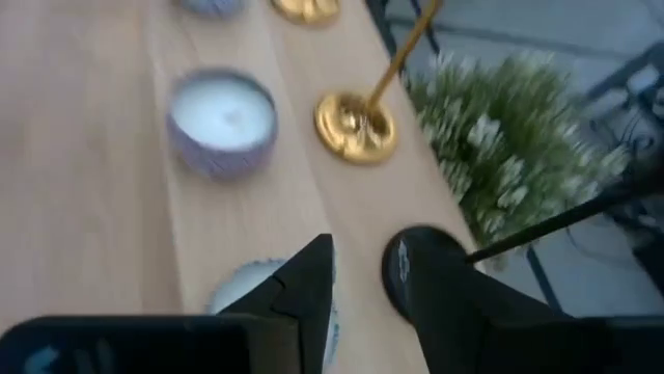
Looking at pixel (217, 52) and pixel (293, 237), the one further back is pixel (217, 52).
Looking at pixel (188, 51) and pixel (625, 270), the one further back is pixel (625, 270).
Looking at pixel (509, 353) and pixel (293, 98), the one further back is pixel (293, 98).
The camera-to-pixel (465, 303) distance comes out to 6 cm.
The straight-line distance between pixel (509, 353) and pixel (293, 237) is 16 cm.
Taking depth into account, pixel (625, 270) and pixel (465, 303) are 241 cm apart.
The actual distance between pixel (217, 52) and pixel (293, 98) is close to 6 cm.
